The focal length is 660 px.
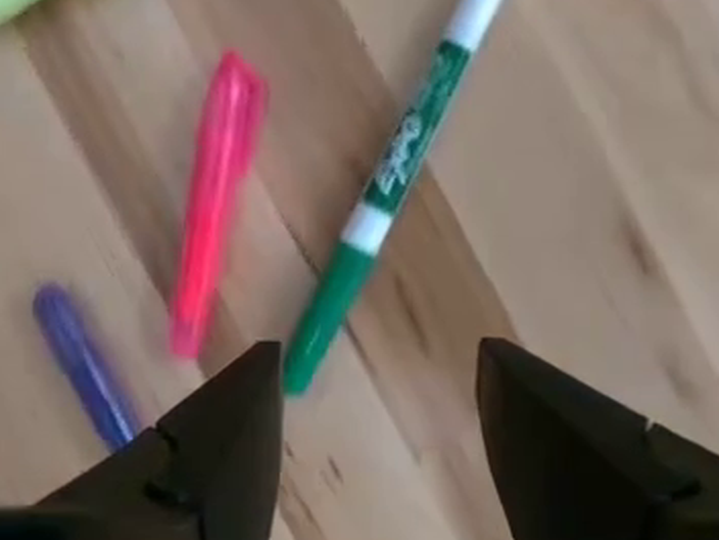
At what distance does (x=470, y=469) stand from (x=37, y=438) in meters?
0.134

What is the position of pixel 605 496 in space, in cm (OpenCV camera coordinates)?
(2.5, 2.3, 6.8)

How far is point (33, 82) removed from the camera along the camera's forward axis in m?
0.190

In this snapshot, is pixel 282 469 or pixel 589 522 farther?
pixel 282 469

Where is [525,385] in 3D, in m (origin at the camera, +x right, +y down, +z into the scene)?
(0.021, 0.015, 0.087)

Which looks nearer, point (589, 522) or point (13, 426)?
point (589, 522)

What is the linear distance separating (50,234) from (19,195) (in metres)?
0.015

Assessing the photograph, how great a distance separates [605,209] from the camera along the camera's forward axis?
0.187m

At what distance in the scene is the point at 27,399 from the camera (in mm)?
202

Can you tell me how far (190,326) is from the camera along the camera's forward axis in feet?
0.623

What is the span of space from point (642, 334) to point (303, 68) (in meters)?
0.122

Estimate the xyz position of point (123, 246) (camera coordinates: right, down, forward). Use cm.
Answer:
(-7.1, -0.7, 19.5)

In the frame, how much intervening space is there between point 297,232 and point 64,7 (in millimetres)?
95

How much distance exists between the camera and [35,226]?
195mm

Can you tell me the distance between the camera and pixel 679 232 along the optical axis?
0.187 metres

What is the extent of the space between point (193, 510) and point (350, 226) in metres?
0.130

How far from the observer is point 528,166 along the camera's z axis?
18.7 cm

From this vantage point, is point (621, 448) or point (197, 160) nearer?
point (621, 448)

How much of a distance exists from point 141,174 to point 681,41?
0.509 feet

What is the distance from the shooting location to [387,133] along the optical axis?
0.188m

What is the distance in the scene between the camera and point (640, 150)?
18.5cm
